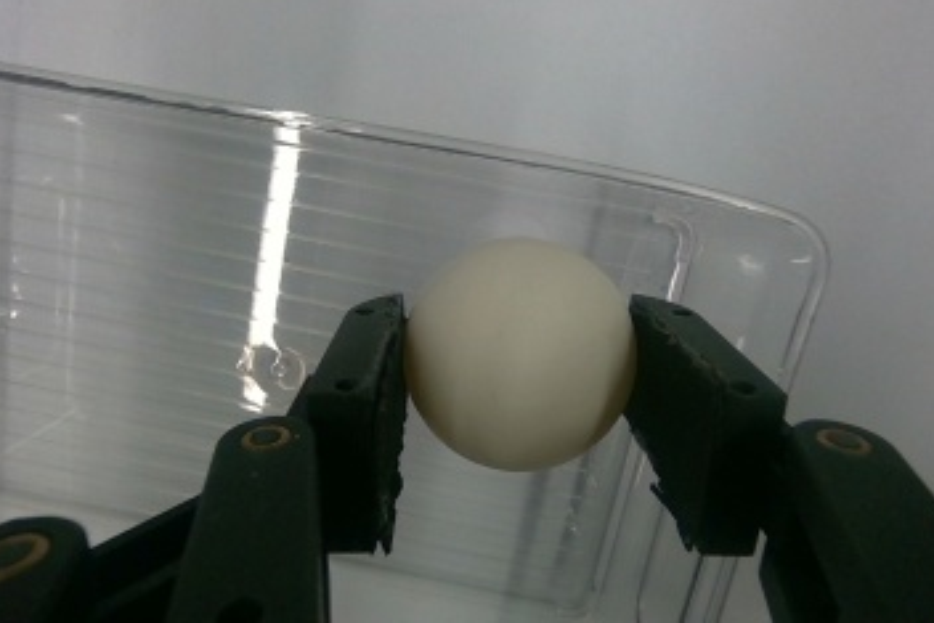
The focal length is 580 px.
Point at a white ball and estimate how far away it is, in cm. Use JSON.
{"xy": [518, 338], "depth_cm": 8.1}
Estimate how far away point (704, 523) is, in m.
0.068
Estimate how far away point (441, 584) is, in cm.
23.1
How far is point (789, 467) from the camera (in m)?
0.061
